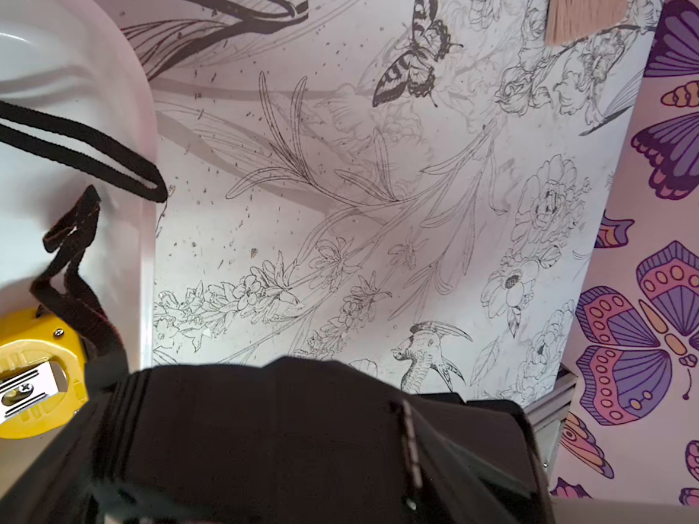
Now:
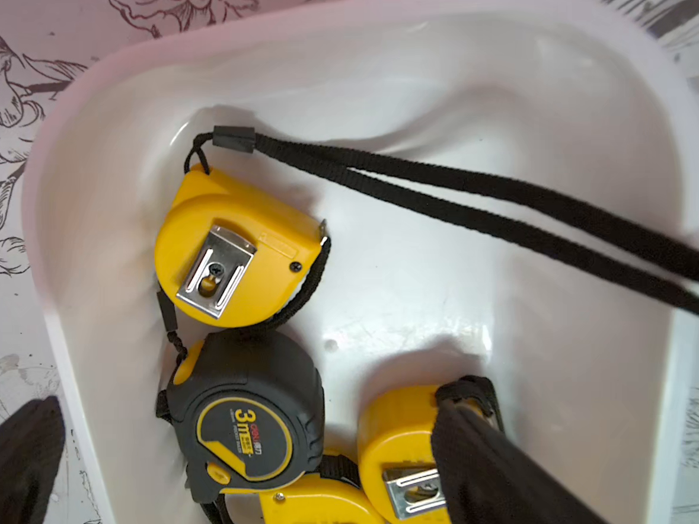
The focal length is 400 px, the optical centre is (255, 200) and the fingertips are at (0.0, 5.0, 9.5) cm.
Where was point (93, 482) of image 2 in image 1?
out of view
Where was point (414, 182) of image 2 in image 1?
[14, 122]
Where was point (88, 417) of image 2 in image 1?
out of view
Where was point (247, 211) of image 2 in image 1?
out of view
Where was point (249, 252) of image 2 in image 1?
out of view
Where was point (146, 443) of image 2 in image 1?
out of view
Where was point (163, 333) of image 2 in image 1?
out of view
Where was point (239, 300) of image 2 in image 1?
out of view
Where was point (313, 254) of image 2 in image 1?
out of view
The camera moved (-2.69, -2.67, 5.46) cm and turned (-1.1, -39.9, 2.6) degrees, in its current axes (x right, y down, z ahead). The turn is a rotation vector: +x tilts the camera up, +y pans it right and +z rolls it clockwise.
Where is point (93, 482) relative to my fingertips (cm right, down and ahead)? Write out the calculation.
Same point in image 1: out of view, so can't triangulate
Depth by eye ≈ 14.0 cm
Right of the camera ≈ -5.7 cm
Down from the camera ≈ 9.3 cm
From the fingertips = (right, down, depth) - fingertips = (-5.7, 9.3, 14.0) - (0.0, 5.0, 9.5) = (-5.7, 4.3, 4.5) cm
Between the fingers? no
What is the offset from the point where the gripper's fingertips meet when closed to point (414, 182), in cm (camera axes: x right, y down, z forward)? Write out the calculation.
Same point in image 1: (14, 122)
Lens distortion: small
Without the rotation = (14, 122) rotated by (1.1, 39.9, -2.6) degrees = (314, 128)
Disparity in x = 314 - 414 = -100 px
Pixels from centre = 314 - 255 = 59 px
Depth = (focal length * move right - pixels from centre * move ahead) / disparity = (400 * (-2.69) - 59 * 5.46) / (-100) = (-1076 - 322.14) / (-100) = -1398.14 / (-100) = 14.0 cm
Right of the camera = (x - centre x) * depth / focal length = (414 - 255) * 14.0 / 400 = 5.6 cm
Down from the camera = (y - centre y) * depth / focal length = (182 - 200) * 14.0 / 400 = -0.6 cm
From the fingertips = (right, down, depth) - fingertips = (5.6, -0.6, 14.0) - (0.0, 5.0, 9.5) = (5.6, -5.6, 4.5) cm
Between the fingers? no
